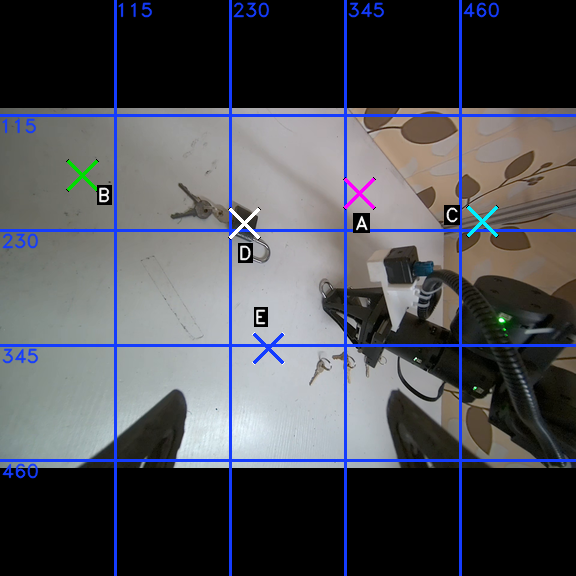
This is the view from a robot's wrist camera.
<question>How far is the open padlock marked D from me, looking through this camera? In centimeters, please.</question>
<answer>24.1 centimetres</answer>
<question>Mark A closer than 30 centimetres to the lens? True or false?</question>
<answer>false</answer>
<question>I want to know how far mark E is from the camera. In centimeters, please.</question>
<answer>26.6 centimetres</answer>
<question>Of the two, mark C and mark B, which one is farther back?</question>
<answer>mark C</answer>
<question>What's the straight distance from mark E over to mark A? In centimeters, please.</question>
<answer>34.5 centimetres</answer>
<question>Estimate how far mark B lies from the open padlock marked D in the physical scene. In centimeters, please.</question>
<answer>14.2 centimetres</answer>
